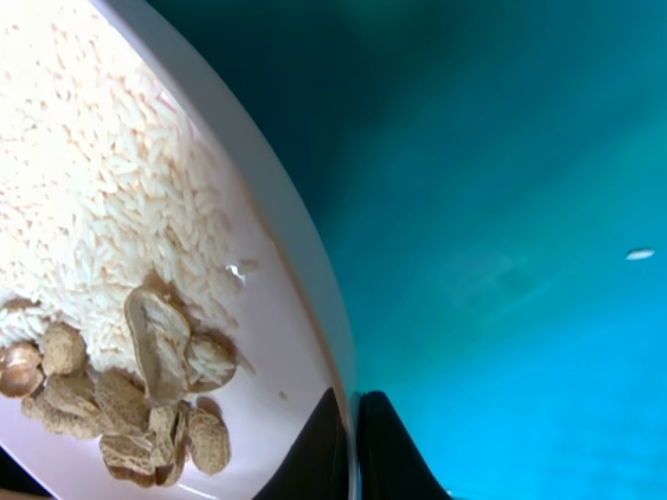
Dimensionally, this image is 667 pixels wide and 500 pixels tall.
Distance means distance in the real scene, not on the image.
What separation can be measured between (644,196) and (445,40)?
0.215 feet

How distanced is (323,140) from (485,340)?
8.8 cm

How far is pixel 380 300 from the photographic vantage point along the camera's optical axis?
158 millimetres

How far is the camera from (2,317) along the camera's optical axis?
143 mm

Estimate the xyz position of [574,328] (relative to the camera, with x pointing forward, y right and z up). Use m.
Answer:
(0.142, 0.078, -0.025)

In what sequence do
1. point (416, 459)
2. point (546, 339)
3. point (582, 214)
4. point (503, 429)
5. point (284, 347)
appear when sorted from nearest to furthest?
1. point (416, 459)
2. point (284, 347)
3. point (582, 214)
4. point (546, 339)
5. point (503, 429)

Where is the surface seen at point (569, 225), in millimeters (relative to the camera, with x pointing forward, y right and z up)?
(123, 66, 7)

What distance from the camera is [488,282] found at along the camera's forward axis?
0.464ft

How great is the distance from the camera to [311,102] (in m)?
0.13

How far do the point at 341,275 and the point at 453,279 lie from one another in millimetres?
38

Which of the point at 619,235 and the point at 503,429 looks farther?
the point at 503,429

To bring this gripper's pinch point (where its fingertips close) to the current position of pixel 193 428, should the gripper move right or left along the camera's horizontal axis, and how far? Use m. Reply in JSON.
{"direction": "left", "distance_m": 0.041}

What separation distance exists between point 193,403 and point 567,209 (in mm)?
112

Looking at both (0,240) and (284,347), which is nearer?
(284,347)

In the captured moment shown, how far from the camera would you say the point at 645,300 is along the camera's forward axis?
12.9 cm

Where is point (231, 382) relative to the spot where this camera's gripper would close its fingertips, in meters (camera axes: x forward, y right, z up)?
(0.014, -0.028, 0.002)

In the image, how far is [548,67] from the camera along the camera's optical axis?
0.341 ft

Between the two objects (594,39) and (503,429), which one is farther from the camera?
(503,429)

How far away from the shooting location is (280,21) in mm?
117

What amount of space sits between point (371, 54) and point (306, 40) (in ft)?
0.06

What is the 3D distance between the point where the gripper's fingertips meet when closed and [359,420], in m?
0.01

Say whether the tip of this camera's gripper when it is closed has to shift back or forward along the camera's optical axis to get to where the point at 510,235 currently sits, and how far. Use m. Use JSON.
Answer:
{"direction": "forward", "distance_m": 0.035}

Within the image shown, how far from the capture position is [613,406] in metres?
0.15

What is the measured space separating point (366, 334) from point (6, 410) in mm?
124

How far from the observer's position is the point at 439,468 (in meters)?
0.20

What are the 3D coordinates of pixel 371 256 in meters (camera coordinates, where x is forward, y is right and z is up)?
(0.148, 0.013, -0.002)

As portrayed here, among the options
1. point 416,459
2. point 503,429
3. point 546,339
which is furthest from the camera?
point 503,429
